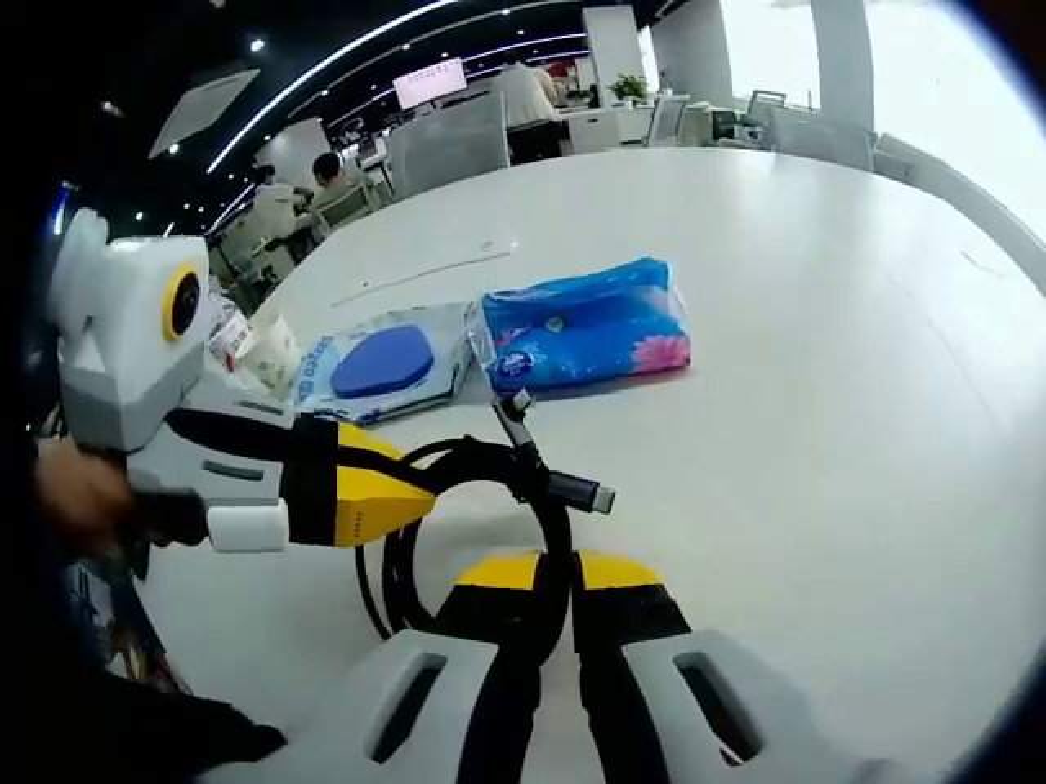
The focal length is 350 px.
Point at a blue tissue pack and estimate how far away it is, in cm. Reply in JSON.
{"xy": [589, 335], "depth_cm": 22.6}
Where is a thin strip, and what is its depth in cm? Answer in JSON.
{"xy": [425, 275], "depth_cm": 40.8}
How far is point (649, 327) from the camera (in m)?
0.218
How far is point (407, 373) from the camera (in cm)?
26.0
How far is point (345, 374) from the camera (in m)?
0.277
